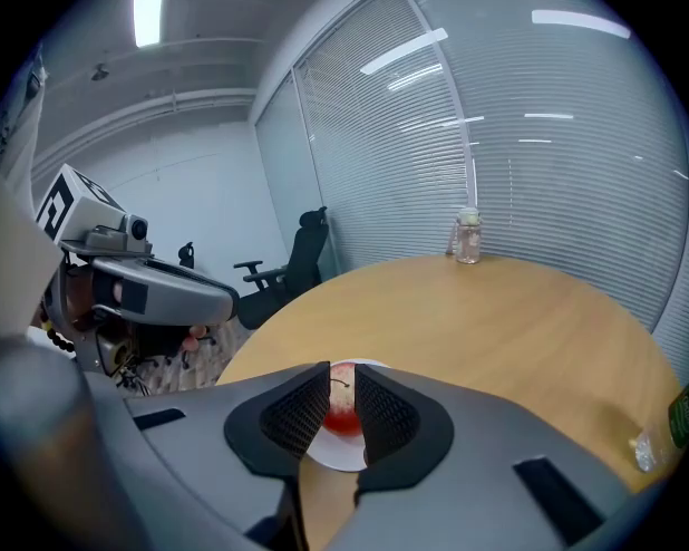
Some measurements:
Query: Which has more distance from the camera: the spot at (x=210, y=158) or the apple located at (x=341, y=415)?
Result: spot at (x=210, y=158)
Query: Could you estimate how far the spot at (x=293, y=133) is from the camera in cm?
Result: 117.2
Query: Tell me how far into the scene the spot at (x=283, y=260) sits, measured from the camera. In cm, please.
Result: 216.4
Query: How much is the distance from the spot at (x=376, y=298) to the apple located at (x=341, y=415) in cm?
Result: 30.9
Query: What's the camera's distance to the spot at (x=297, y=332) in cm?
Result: 34.1
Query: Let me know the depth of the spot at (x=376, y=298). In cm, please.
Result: 41.3
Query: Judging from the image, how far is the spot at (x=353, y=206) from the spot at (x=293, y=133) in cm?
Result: 92.0
